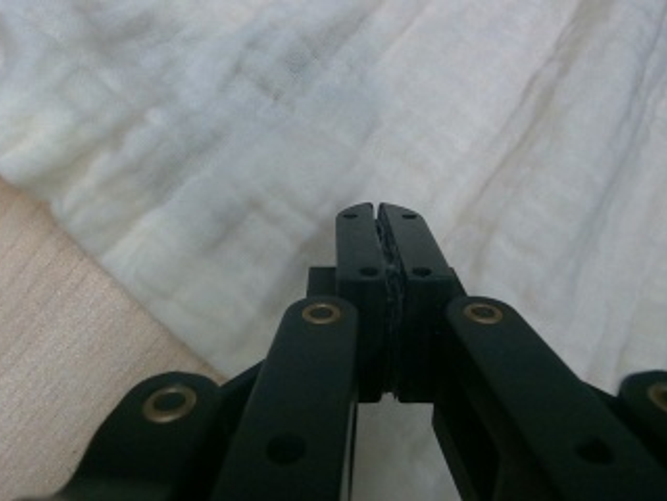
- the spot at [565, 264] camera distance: 117 millimetres
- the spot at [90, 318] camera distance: 103 millimetres
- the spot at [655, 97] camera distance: 137 millimetres
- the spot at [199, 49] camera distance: 126 millimetres
